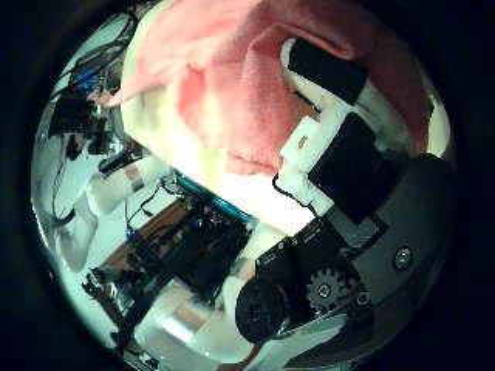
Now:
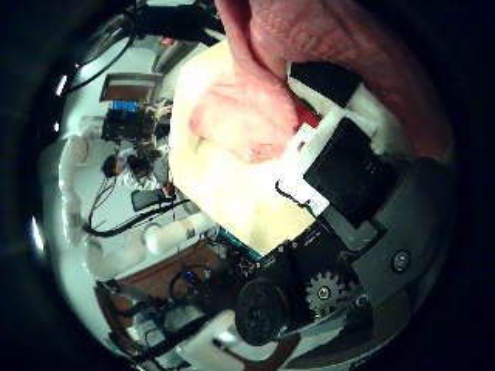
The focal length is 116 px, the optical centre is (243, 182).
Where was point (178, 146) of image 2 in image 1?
[127, 84]
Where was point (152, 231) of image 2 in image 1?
[94, 186]
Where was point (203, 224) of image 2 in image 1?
[152, 169]
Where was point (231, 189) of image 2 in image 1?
[172, 103]
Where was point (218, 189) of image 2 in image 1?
[160, 111]
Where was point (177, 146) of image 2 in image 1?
[126, 85]
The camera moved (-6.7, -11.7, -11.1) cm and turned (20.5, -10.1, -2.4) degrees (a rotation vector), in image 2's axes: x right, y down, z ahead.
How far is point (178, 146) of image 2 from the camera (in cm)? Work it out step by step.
Same point in image 1: (127, 84)
Lens distortion: too large to triangulate
Estimated depth ~ 57.1 cm
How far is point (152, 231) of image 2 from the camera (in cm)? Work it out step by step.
Same point in image 1: (94, 186)
Lens distortion: too large to triangulate
Estimated depth ~ 35.0 cm
